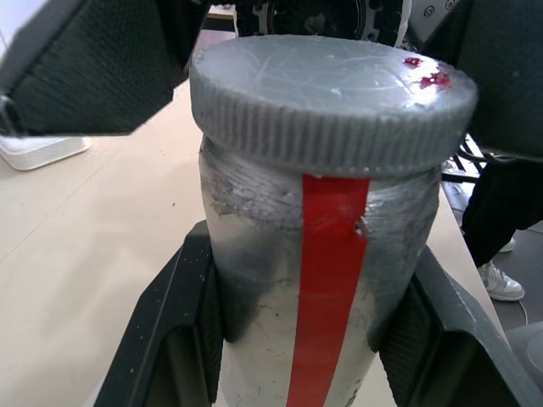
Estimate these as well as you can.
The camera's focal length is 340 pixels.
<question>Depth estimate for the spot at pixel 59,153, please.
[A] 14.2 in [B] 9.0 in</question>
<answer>[A]</answer>
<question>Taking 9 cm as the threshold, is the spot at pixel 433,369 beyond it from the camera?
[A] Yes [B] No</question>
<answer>[B]</answer>
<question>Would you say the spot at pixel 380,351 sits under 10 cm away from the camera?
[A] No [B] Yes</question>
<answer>[B]</answer>
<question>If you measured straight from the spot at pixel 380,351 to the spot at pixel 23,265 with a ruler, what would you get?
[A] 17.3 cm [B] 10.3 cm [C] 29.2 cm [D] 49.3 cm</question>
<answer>[C]</answer>
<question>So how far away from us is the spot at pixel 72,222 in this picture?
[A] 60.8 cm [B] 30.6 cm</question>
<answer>[B]</answer>
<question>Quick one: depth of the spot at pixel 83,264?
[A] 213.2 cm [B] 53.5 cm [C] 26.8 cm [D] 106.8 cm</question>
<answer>[C]</answer>
